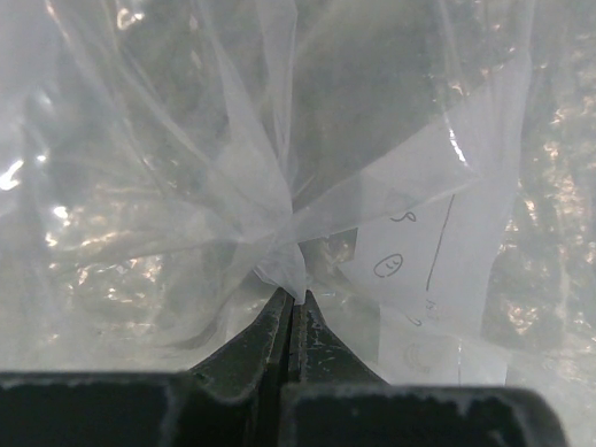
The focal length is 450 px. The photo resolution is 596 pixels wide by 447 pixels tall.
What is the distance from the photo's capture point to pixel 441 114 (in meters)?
0.151

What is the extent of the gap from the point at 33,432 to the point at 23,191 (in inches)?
4.72

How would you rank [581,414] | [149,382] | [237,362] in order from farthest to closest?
[581,414] → [237,362] → [149,382]

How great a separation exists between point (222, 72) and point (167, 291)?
74 mm

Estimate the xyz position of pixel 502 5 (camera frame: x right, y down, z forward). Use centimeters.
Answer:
(6.1, -6.5, 13.4)

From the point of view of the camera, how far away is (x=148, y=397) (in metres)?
0.034

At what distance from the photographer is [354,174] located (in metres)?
0.157

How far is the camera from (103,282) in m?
0.149

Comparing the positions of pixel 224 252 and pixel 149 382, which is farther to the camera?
pixel 224 252

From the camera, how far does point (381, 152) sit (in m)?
0.155

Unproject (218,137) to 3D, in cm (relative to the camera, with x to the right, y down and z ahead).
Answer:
(-2.4, -2.6, 14.0)

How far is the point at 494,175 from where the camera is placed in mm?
160

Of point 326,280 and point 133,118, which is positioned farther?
point 326,280

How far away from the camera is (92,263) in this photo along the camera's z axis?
14.6 cm

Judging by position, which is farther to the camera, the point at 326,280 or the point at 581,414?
the point at 581,414

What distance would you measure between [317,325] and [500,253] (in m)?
0.107

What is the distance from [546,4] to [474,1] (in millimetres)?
25

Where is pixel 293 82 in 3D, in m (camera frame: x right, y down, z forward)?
(-0.001, -0.044, 0.141)

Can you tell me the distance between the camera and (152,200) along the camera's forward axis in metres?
0.142

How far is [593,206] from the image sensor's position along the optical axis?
7.03 inches

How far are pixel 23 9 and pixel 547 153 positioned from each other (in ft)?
0.559

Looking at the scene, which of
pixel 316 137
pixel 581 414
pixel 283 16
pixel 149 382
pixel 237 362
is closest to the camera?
pixel 149 382

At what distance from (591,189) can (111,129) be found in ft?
0.580
